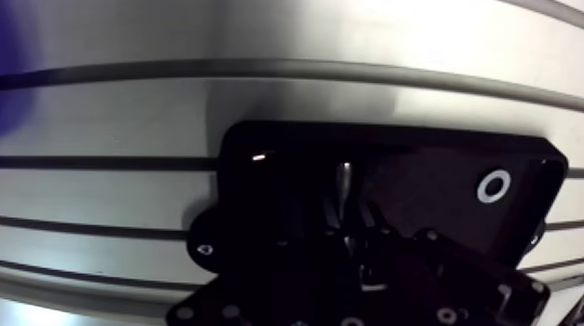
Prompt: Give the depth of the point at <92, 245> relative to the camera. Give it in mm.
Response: 203 mm

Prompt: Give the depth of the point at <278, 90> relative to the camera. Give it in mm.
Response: 158 mm

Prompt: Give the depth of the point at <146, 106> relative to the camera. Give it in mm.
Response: 157 mm

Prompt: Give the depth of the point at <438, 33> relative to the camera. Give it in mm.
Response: 145 mm

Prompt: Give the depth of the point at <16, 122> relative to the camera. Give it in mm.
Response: 153 mm

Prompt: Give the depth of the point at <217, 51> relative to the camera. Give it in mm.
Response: 145 mm

